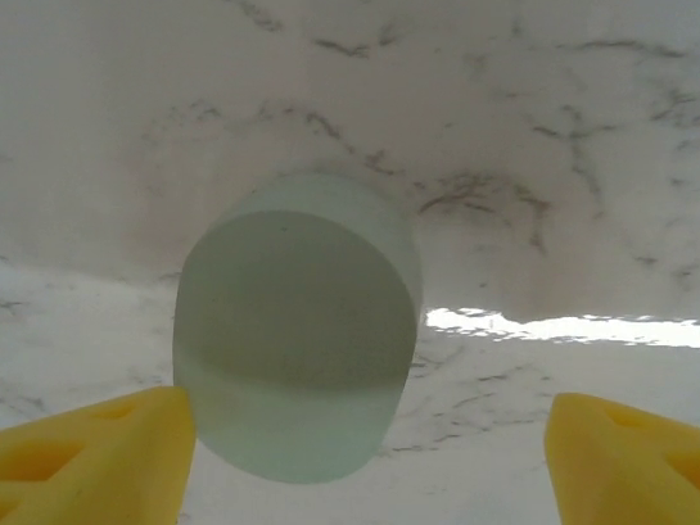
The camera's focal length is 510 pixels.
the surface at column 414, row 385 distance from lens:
117 mm
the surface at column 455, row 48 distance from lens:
83 mm
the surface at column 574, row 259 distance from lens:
98 mm
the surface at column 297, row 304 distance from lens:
79 mm
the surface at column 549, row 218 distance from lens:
95 mm
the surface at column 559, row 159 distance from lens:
90 mm
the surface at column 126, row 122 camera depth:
95 mm
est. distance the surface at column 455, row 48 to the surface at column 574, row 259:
47 mm
